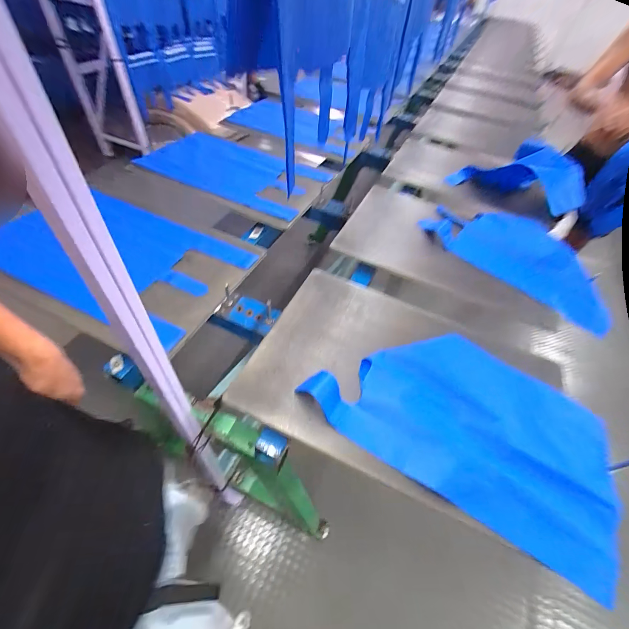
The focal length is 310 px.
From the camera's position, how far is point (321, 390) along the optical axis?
54.3 cm

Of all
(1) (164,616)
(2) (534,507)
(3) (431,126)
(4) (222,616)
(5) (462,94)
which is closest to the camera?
(1) (164,616)

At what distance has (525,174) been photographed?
105.8 centimetres

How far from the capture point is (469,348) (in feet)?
2.15

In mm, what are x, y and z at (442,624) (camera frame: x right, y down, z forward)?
(413, 1001, 1008)

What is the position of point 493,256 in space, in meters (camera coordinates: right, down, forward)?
(0.534, -0.175, 0.931)

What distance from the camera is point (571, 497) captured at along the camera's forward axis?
20.35 inches

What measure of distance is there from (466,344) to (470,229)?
495 mm

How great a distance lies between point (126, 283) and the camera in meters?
0.31

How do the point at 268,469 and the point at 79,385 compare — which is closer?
the point at 79,385

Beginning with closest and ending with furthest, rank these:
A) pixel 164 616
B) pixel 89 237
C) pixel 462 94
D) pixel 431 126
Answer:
pixel 89 237 → pixel 164 616 → pixel 431 126 → pixel 462 94

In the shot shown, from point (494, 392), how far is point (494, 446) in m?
0.10

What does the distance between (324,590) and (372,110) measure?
153.6cm

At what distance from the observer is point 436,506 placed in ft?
1.60

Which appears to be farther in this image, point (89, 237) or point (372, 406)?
point (372, 406)

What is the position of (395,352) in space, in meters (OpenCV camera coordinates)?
(0.163, 0.076, 0.627)

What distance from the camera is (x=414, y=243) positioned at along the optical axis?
0.89 m

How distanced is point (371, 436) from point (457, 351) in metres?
0.27

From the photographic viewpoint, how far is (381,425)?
549 millimetres

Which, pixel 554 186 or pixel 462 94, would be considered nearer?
pixel 554 186

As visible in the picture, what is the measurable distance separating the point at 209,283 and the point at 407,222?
589 millimetres

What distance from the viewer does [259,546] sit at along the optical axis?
1.11 meters

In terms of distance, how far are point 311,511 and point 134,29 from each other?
281.2 centimetres
